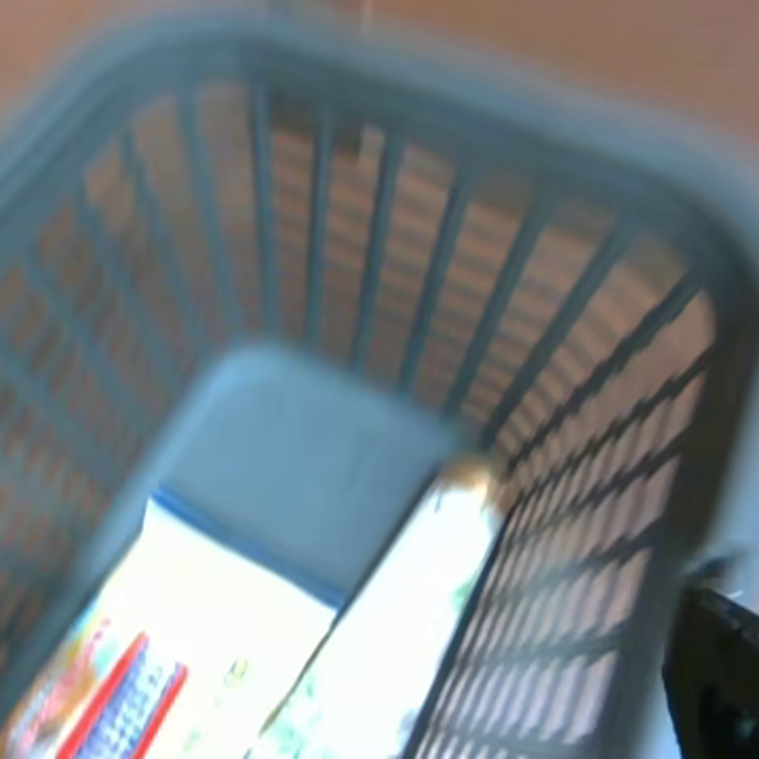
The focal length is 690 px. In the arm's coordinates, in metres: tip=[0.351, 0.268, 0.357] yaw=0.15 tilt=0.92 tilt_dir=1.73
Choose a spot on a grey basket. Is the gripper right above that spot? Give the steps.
Grey basket: pixel (315, 260)
Going straight down, the gripper lands at: (298, 697)
Error right in the picture ~ 0.009 m
Error up in the picture ~ 0.228 m
Picture right, in the arm's axes = (cos(yaw), sin(yaw)) = (cos(0.15), sin(0.15)) = (0.989, 0.149)
Picture up, in the arm's axes = (-sin(yaw), cos(yaw)) = (-0.149, 0.989)
Move = error right * picture right + error up * picture up = 0.009 * (0.989, 0.149) + 0.228 * (-0.149, 0.989) = (-0.025, 0.227) m
Goal = tip + move = (0.351, 0.268) + (-0.025, 0.227) = (0.326, 0.495) m
Length of the move = sqrt((-0.025)**2 + 0.227**2) = 0.228 m
Lined up (within 0.02 m)? 0.228 >= 0.02, so no
